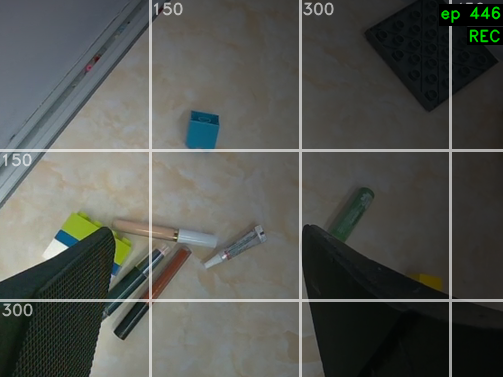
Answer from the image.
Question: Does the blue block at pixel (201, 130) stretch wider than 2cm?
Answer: yes

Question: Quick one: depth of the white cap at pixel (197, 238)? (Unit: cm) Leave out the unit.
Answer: 38.7

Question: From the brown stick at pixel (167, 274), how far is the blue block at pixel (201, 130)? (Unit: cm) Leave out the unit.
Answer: 14.9

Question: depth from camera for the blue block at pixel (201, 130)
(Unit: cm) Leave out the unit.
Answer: 40.4

